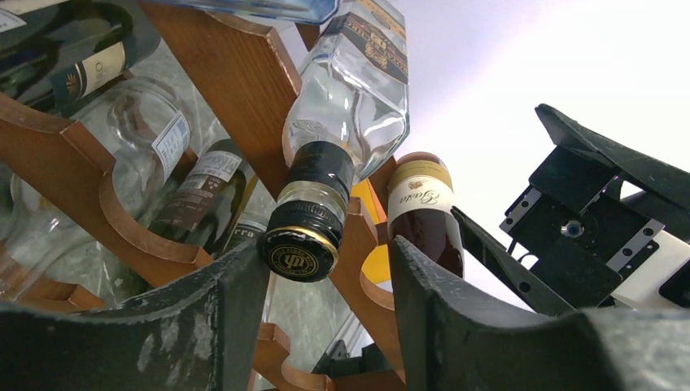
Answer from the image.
Query: Determine whether the black cap at (300, 242) is wider than 40 mm. Yes or no?
Result: no
Query: Find the depth of the black cap at (300, 242). A rough figure will do.
Result: I'd say 117 mm.
